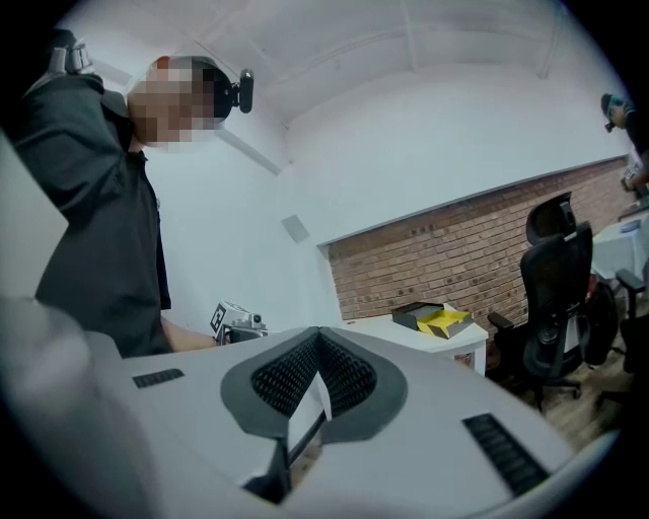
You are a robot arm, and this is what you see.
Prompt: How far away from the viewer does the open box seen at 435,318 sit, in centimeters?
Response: Around 70.2 cm.

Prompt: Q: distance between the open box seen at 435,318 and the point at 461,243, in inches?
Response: I get 24.8 in.

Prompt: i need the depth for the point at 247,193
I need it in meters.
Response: Somewhere near 0.937 m.

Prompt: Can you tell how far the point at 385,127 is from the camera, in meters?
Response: The depth is 1.088 m.

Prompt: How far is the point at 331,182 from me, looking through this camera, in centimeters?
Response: That's 126.5 cm.

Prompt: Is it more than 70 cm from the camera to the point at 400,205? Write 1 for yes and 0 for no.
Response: 1

